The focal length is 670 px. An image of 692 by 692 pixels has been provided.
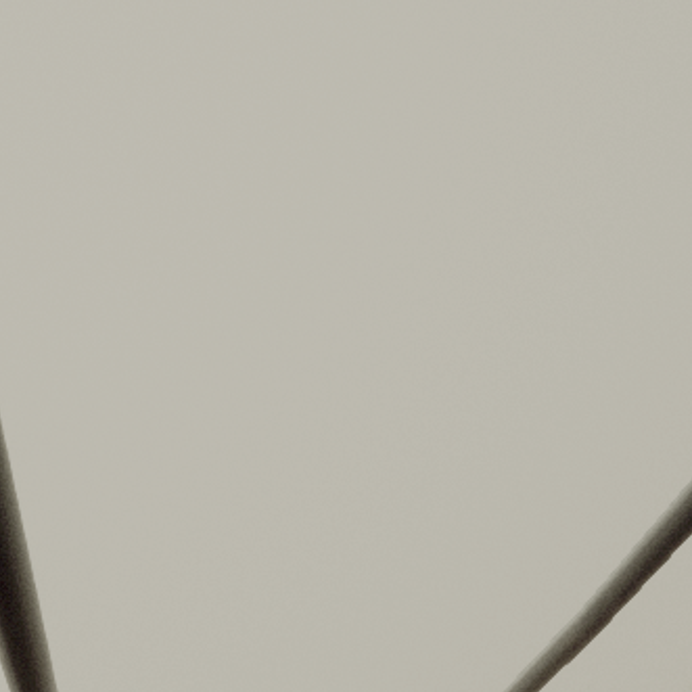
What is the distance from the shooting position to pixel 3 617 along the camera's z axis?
1.15 meters

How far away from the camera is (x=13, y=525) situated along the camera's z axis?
103 cm

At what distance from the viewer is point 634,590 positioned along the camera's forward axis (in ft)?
5.28

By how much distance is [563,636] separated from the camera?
186 cm

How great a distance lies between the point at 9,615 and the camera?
3.76 feet

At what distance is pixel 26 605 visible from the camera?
1.18 m

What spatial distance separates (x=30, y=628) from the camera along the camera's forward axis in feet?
4.03

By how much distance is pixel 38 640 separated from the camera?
128 centimetres
